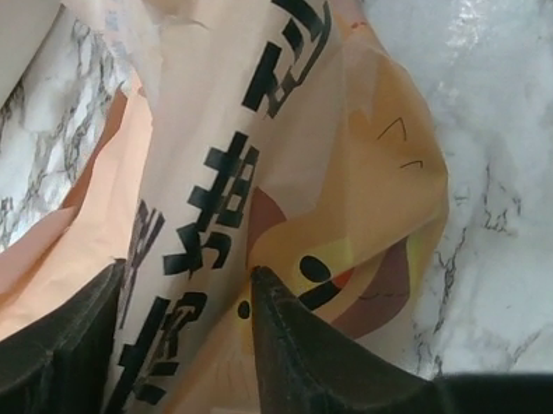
Prompt: On which side, left or right, of the fingers is the bag at (294, 148)?
Response: right

